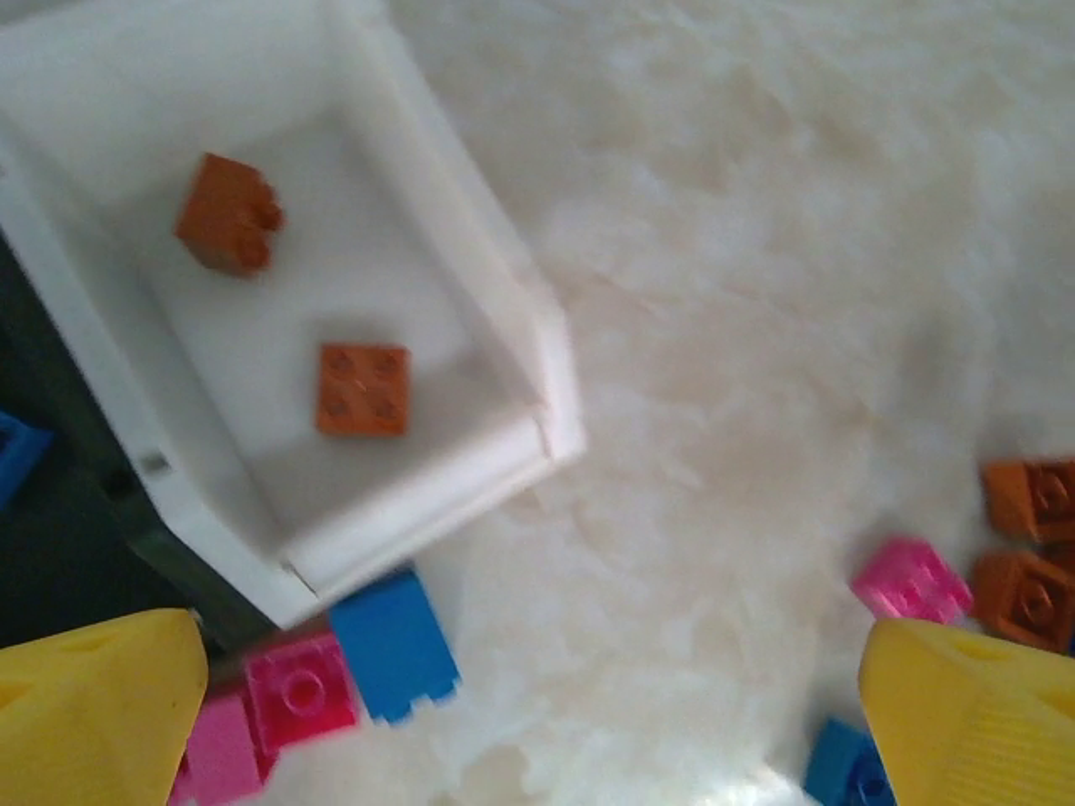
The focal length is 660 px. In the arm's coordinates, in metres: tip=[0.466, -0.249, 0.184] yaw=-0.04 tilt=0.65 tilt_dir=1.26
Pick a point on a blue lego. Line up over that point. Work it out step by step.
Blue lego: pixel (387, 628)
Spot straight below the gripper: (442, 569)
Gap right in the image ≈ -0.020 m
Gap up in the image ≈ -0.017 m
Image right, in the arm's axes = (cos(yaw), sin(yaw)) = (cos(-0.04), sin(-0.04)) = (0.999, -0.040)
Image up, in the arm's axes = (-sin(yaw), cos(yaw)) = (0.040, 0.999)
Move = gap right × image right + gap up × image up = -0.020 × (0.999, -0.040) + (-0.017) × (0.040, 0.999) = (-0.021, -0.016) m
New position = tip + move = (0.466, -0.249) + (-0.021, -0.016) = (0.445, -0.265) m
Distance to move = √((-0.021)² + (-0.016)²) = 0.026 m
Already lined up (within 0.02 m)? 0.026 ≥ 0.02, so no
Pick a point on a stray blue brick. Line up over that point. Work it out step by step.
Stray blue brick: pixel (24, 444)
Spot straight below the gripper: (442, 569)
Gap right in the image ≈ -0.140 m
Gap up in the image ≈ 0.041 m
Image right, in the arm's axes = (cos(yaw), sin(yaw)) = (cos(-0.04), sin(-0.04)) = (0.999, -0.040)
Image up, in the arm's axes = (-sin(yaw), cos(yaw)) = (0.040, 0.999)
Move = gap right × image right + gap up × image up = -0.140 × (0.999, -0.040) + 0.041 × (0.040, 0.999) = (-0.138, 0.047) m
New position = tip + move = (0.466, -0.249) + (-0.138, 0.047) = (0.328, -0.202) m
Distance to move = √((-0.138)² + 0.047²) = 0.146 m
Already lined up (within 0.02 m)? 0.146 ≥ 0.02, so no
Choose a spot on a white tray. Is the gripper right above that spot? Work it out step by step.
White tray: pixel (397, 247)
Spot straight below the gripper: (442, 569)
Gap right in the image ≈ -0.022 m
Gap up in the image ≈ 0.126 m
Image right, in the arm's axes = (cos(yaw), sin(yaw)) = (cos(-0.04), sin(-0.04)) = (0.999, -0.040)
Image up, in the arm's axes = (-sin(yaw), cos(yaw)) = (0.040, 0.999)
Move = gap right × image right + gap up × image up = -0.022 × (0.999, -0.040) + 0.126 × (0.040, 0.999) = (-0.017, 0.127) m
New position = tip + move = (0.466, -0.249) + (-0.017, 0.127) = (0.449, -0.122) m
Distance to move = √((-0.017)² + 0.127²) = 0.128 m
Lined up (within 0.02 m)? 0.128 ≥ 0.02, so no
